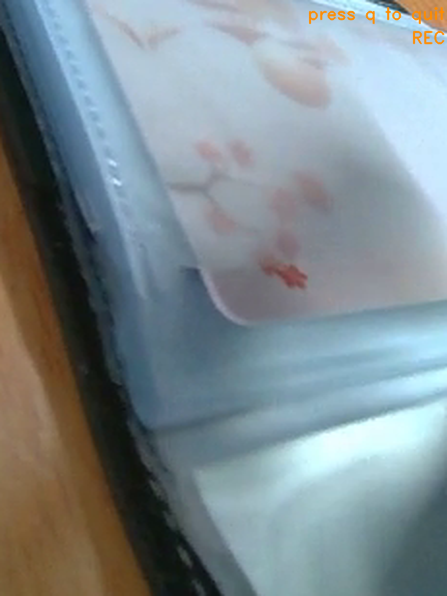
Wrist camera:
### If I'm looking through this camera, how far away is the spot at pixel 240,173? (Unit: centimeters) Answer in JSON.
{"estimate_cm": 8.0}

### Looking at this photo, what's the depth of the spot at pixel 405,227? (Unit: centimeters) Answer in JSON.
{"estimate_cm": 9.2}

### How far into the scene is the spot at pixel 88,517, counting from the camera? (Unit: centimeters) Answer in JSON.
{"estimate_cm": 6.4}

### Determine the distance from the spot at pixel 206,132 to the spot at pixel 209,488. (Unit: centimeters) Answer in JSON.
{"estimate_cm": 3.7}

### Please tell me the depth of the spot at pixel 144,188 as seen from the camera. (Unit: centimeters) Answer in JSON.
{"estimate_cm": 7.2}

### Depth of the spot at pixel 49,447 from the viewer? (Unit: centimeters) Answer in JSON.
{"estimate_cm": 6.6}

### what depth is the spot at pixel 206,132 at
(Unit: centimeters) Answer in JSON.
{"estimate_cm": 8.1}

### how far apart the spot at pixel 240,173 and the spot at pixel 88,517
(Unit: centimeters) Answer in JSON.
{"estimate_cm": 3.8}

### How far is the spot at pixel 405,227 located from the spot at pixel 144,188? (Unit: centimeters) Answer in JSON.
{"estimate_cm": 3.6}

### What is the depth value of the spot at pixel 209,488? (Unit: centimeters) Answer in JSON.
{"estimate_cm": 6.6}

